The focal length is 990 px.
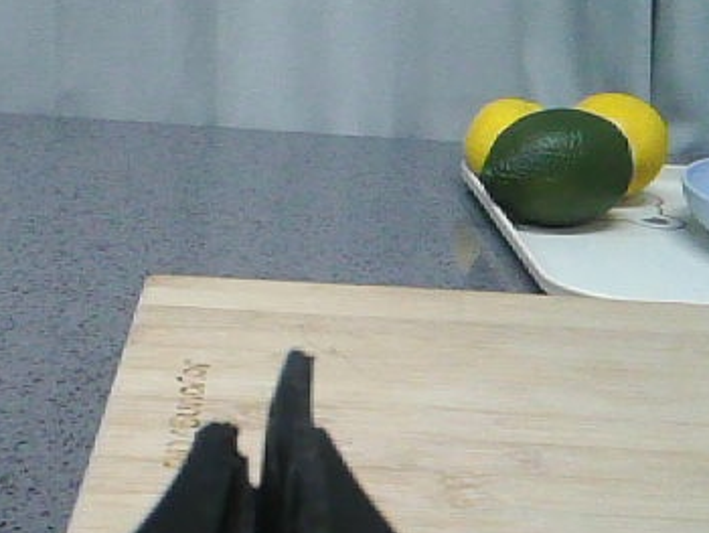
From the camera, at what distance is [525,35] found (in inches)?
30.56

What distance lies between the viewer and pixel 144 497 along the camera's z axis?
0.880 feet

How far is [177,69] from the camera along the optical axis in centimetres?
76.3

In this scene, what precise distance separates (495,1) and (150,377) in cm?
52.7

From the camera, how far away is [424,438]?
307mm

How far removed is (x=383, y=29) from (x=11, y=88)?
0.957 feet

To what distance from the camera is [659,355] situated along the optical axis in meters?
0.39

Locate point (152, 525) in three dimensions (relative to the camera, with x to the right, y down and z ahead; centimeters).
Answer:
(-1.9, 2.5, 9.3)

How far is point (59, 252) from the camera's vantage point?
0.48 meters

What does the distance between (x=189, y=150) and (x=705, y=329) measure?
1.325 ft

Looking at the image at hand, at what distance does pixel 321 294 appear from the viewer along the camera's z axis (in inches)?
16.16

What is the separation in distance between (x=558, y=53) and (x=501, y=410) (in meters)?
0.51

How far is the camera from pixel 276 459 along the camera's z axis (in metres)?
0.12

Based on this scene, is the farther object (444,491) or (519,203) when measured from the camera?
(519,203)

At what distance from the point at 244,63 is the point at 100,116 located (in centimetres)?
12.1

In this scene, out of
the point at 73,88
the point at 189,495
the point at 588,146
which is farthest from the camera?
the point at 73,88

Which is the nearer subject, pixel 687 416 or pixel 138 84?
pixel 687 416

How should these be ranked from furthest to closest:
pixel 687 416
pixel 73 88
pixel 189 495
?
pixel 73 88
pixel 687 416
pixel 189 495

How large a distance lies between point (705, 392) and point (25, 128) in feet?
1.76

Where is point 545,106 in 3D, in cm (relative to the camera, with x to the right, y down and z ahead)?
(15.0, -12.6, 80.1)

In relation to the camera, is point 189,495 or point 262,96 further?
point 262,96

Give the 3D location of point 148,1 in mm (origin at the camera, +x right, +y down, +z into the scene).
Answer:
(-155, -200, 741)

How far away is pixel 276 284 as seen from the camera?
1.371 ft
